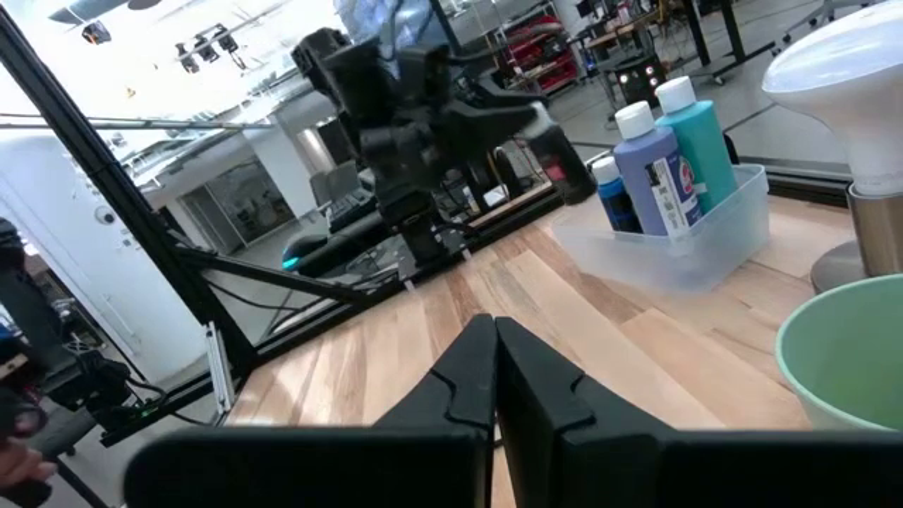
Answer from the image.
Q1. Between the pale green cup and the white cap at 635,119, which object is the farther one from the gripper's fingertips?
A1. white cap

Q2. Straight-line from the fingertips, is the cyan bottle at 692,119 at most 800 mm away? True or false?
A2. True

